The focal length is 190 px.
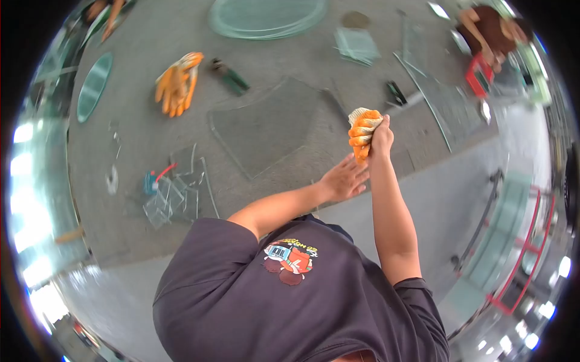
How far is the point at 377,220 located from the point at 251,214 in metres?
0.269

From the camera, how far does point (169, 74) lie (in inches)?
18.12

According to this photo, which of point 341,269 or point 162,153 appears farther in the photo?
point 162,153

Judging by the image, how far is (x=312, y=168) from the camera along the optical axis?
573 millimetres

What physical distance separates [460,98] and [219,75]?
1.037 m

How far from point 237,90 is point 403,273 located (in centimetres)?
66.0

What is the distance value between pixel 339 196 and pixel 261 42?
57.0cm

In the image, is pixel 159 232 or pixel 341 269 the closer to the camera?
pixel 341 269

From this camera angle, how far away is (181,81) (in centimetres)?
47.3

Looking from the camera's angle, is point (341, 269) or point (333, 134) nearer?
point (341, 269)

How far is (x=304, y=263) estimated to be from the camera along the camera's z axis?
0.845 ft

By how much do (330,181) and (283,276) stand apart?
333 millimetres

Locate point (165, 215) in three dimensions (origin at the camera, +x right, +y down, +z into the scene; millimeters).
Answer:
(-481, 99, 562)

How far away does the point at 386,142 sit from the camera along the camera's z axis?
0.388 meters

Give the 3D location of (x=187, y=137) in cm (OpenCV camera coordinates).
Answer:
(-36.6, -17.8, 54.1)

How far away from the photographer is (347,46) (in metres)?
0.463

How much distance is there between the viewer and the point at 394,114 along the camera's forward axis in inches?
21.34

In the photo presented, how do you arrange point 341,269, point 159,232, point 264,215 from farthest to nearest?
point 159,232 > point 264,215 > point 341,269

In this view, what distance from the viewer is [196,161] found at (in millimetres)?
554

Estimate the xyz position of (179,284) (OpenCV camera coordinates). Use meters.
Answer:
(-0.117, 0.097, 0.144)

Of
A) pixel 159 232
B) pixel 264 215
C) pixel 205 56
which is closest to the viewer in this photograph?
pixel 264 215

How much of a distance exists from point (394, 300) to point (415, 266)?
99 mm

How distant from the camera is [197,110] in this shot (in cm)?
52.7
